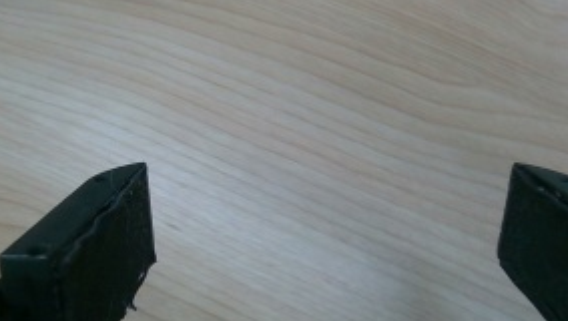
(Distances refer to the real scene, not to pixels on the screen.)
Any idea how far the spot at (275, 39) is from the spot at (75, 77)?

82 mm.

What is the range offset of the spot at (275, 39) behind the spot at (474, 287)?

45 mm.

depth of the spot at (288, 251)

140 mm.

